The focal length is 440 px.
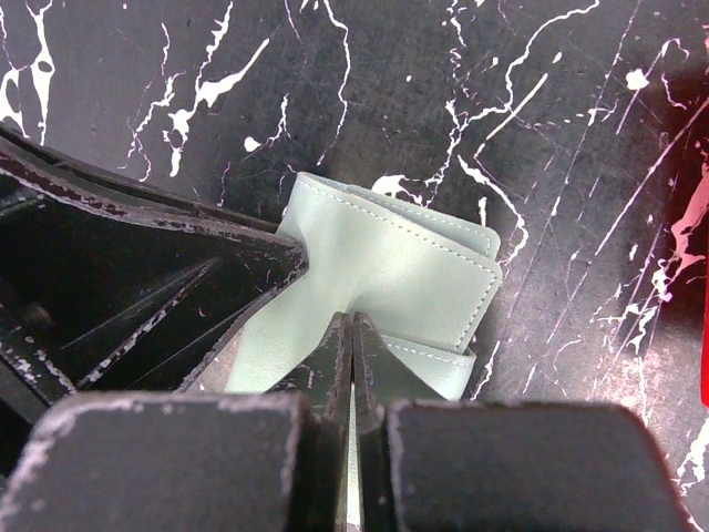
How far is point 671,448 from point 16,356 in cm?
19.4

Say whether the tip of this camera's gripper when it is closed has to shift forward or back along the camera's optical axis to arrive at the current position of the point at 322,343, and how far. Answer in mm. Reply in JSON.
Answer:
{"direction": "back", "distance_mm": 33}

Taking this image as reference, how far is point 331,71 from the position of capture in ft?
0.52

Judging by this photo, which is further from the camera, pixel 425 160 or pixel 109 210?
pixel 425 160

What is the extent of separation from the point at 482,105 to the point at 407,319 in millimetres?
79

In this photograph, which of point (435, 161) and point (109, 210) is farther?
point (435, 161)

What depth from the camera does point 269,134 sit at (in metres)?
0.16

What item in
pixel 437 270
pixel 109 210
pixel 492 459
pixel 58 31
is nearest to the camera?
pixel 492 459

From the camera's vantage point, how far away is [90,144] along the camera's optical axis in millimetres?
177

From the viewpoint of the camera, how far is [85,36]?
17.3cm

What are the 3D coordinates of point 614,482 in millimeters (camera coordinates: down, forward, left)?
(15, 31, -18)

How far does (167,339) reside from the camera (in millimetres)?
116

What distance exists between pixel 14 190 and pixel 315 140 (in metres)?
0.10

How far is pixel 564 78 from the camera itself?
0.15 m

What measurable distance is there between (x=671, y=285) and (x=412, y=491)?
155mm

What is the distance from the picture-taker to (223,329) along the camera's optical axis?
12.8 cm

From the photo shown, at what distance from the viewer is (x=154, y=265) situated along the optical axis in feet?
0.35

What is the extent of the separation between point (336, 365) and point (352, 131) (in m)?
0.09

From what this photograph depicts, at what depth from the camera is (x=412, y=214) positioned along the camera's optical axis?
155mm

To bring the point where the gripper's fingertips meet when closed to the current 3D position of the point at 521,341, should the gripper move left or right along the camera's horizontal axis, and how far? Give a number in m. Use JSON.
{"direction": "right", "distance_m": 0.060}

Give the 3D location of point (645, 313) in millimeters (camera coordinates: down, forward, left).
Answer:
(15, 148, -99)

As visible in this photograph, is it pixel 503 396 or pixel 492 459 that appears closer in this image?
pixel 492 459

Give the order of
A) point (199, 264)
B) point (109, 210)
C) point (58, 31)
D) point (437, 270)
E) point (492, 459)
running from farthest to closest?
point (58, 31)
point (437, 270)
point (199, 264)
point (109, 210)
point (492, 459)

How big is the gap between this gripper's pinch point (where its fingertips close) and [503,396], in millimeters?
62

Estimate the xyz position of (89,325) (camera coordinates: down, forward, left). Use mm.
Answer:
(13, 100, 63)

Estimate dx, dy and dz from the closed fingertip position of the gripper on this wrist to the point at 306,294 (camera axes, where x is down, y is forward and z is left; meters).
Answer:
(-0.011, 0.009, 0.017)

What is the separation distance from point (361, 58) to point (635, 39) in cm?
9.1
